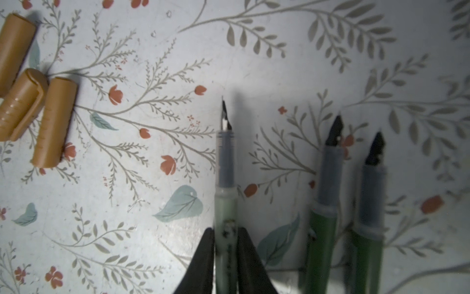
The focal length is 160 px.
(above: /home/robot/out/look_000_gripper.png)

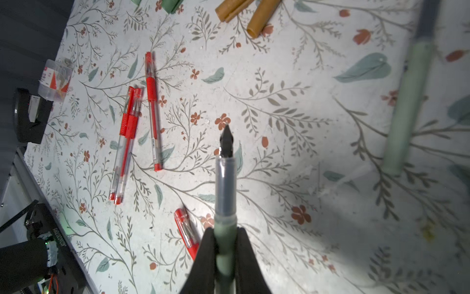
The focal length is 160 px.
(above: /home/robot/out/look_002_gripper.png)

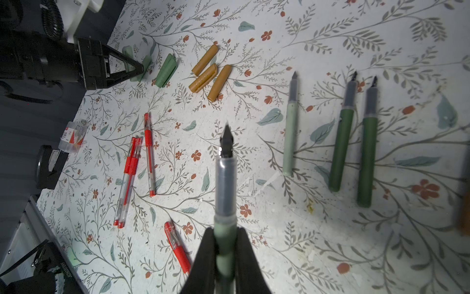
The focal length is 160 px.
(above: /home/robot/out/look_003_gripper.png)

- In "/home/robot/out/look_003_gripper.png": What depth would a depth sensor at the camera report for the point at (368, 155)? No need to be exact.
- That's 6 inches.
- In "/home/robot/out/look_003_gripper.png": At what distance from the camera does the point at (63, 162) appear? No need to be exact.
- The point at (63, 162) sits about 17 inches away.
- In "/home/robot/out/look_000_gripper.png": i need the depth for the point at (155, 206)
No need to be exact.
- Its depth is about 4 inches.
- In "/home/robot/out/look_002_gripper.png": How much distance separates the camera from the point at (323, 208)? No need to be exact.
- Its depth is about 5 inches.
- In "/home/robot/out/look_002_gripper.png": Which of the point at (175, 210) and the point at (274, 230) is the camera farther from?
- The farther one is the point at (175, 210).
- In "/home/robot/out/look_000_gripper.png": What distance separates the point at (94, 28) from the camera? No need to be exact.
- Roughly 4 inches.
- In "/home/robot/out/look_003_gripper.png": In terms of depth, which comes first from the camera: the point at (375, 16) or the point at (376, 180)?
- That would be the point at (376, 180).
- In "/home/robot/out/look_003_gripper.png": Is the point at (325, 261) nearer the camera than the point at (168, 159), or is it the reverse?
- The point at (325, 261) is the nearer one.
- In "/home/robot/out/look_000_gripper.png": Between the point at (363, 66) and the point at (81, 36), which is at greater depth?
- That would be the point at (81, 36).
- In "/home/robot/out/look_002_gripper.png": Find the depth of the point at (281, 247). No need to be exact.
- 5 inches, roughly.
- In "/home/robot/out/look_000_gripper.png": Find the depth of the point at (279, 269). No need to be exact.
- That's 4 inches.
